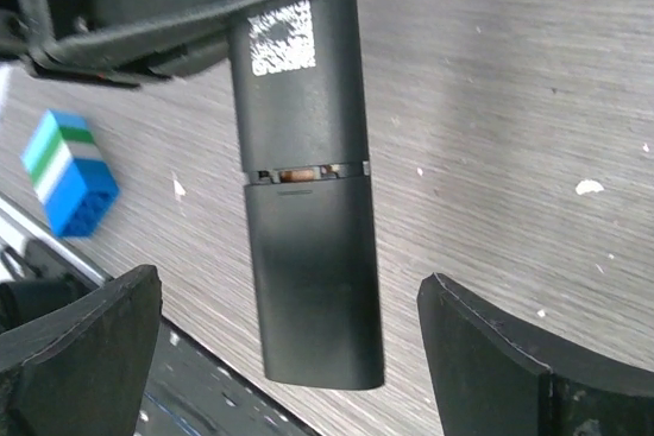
> For a 0.08m opening, is the blue block at column 76, row 206 narrow enough? Answer yes or no.
Yes
> How long do you think the blue block at column 76, row 206 is?
Roughly 0.075m
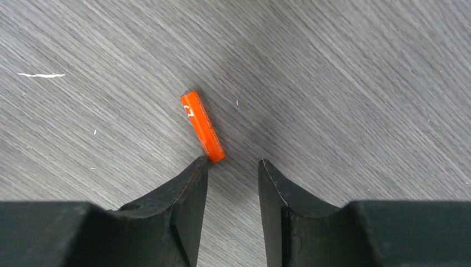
> How long do you think the orange battery is?
Roughly 0.044m
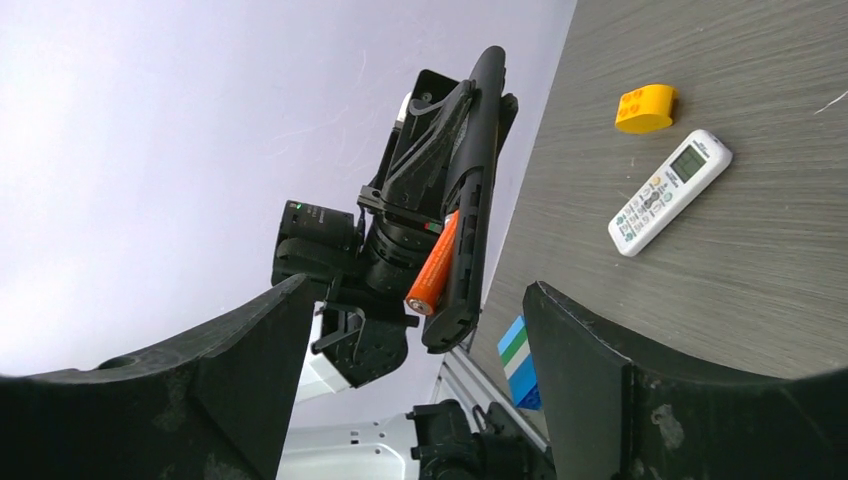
> How long do you think the remote is?
Roughly 0.130m
